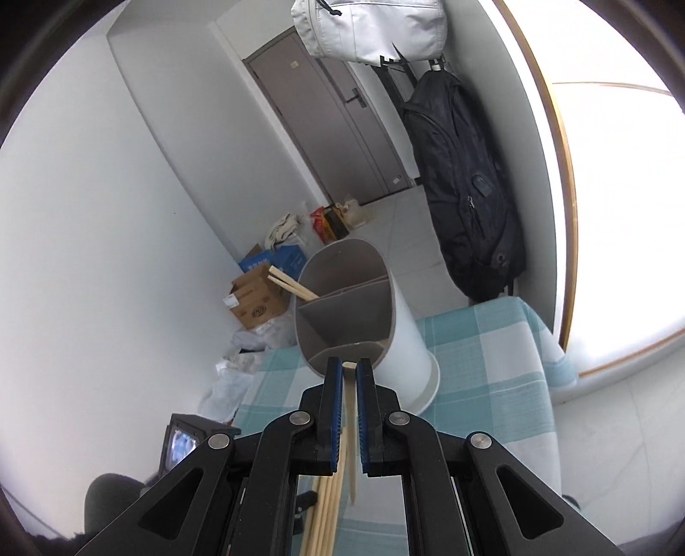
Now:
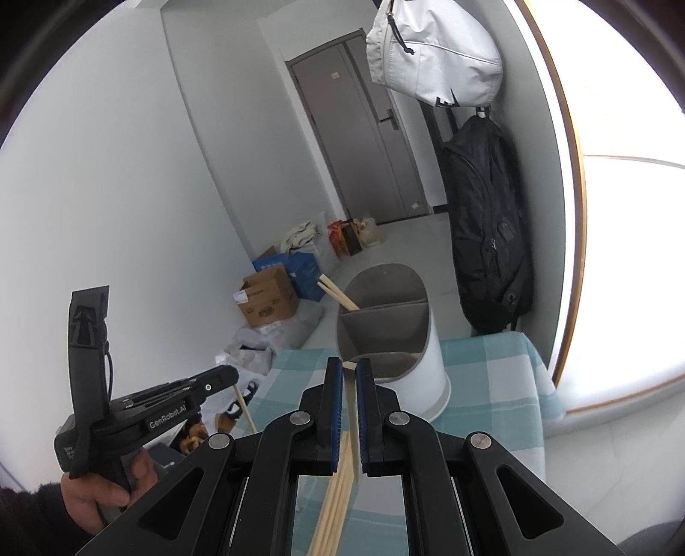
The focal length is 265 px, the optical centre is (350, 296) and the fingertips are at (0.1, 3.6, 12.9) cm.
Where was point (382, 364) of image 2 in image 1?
[356, 354]
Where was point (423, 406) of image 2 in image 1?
[411, 395]
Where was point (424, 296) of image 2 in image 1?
[384, 272]
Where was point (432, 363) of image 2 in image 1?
[408, 346]
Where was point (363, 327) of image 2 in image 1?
[325, 316]
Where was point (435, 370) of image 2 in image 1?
[415, 353]
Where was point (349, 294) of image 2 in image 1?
[305, 283]
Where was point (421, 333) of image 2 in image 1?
[385, 314]
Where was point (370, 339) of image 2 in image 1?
[337, 328]
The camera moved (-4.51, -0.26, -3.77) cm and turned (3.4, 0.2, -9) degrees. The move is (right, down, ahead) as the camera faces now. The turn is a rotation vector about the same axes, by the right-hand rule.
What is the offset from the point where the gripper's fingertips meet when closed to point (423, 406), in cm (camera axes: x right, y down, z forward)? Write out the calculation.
Same point in image 1: (411, 395)
Lens distortion: too large to triangulate
Depth by eye: about 27.4 cm
Right of the camera: about 8.3 cm
Down from the camera: about 12.4 cm
Offset = (right, down, depth) - fingertips = (8.3, 12.4, 27.4) - (0.1, 3.6, 12.9) = (8.2, 8.8, 14.5) cm
Would the fingertips close on that exact spot? no
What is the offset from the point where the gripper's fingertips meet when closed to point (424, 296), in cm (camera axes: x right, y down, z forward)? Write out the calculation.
Same point in image 1: (384, 272)
Lens distortion: small
Without the rotation = (384, 272) rotated by (-3.4, -0.2, 9) degrees = (385, 293)
Shift in x = 385 - 424 = -39 px
Pixels from centre = 385 - 350 = 35 px
Depth = (focal length * move right - pixels from centre * move ahead) / shift = (265 * (-4.51) - 35 * (-3.77)) / (-39) = (-1195.15 - (-131.95)) / (-39) = -1063.2 / (-39) = 27.3 cm
Right of the camera: about 7.9 cm
Down from the camera: about 0.0 cm
Offset = (right, down, depth) - fingertips = (7.9, 0.0, 27.3) - (0.1, 3.6, 12.9) = (7.8, -3.6, 14.4) cm
Would the fingertips close on that exact spot? no
